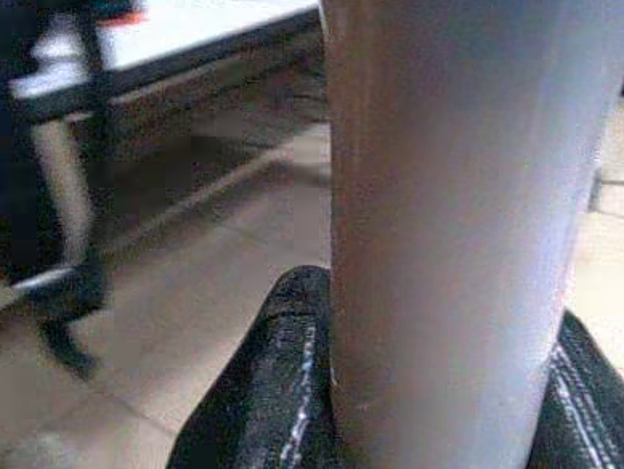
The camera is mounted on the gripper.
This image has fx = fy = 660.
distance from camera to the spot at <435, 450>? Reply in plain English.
I'd say 5.9 centimeters.

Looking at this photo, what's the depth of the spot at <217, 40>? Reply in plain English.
Roughly 55.3 centimeters.

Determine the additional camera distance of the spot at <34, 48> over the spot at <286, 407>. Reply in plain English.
Roughly 39.1 centimeters farther from the camera.

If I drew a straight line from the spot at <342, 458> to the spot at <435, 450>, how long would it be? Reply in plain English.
Roughly 1.0 centimeters.

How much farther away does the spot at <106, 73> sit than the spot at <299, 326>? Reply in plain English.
Roughly 38.9 centimeters farther from the camera.

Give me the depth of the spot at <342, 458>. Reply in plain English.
Estimated at 6.5 centimeters.

